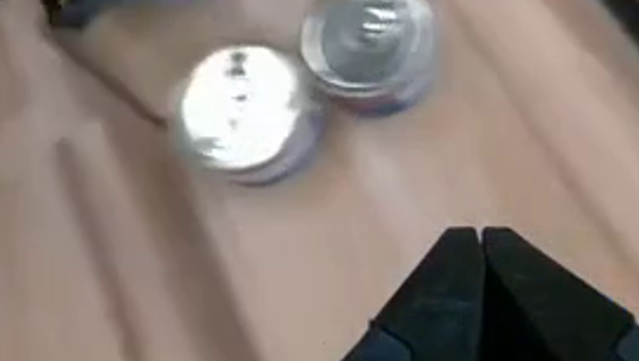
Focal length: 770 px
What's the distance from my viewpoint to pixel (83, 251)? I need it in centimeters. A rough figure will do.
57 cm
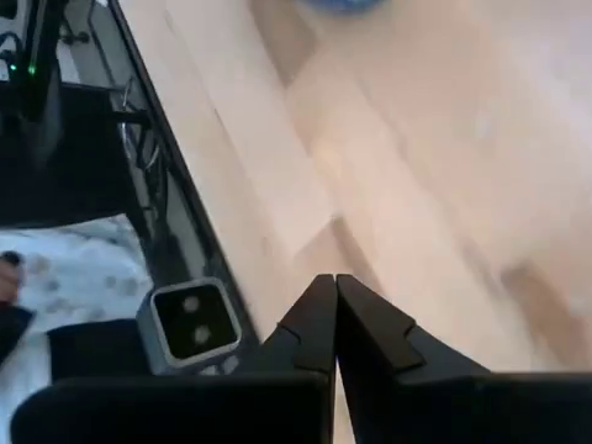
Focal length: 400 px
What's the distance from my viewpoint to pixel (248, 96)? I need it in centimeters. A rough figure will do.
23 cm
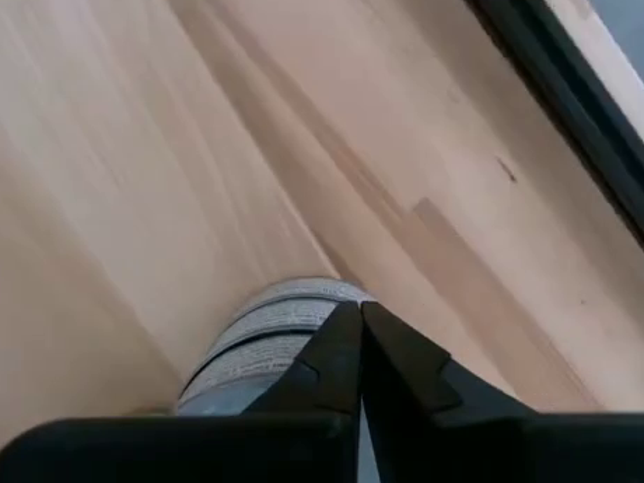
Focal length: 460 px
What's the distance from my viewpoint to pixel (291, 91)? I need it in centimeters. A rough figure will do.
22 cm
